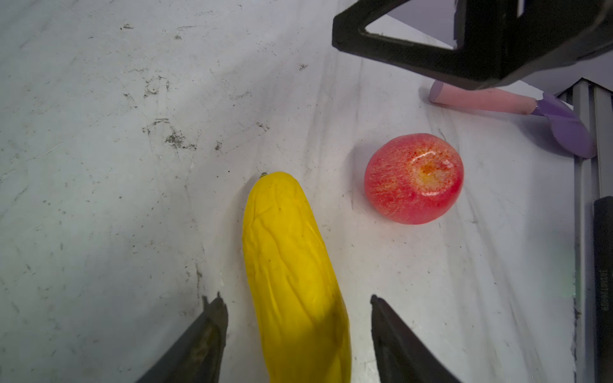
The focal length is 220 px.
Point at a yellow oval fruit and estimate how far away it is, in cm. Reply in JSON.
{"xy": [301, 311], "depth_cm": 9.9}
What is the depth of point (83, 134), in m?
0.176
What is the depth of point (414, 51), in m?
0.107
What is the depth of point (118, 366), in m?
0.116
